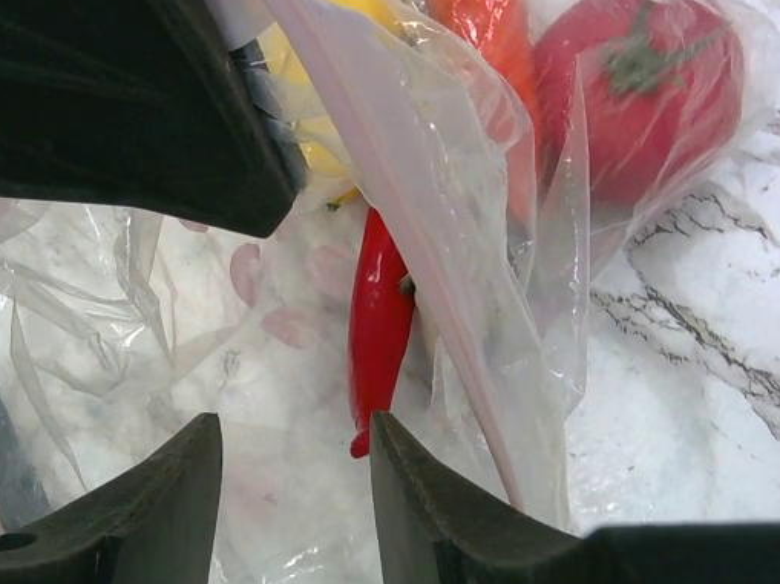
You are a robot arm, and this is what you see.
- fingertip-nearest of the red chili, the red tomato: The red chili.
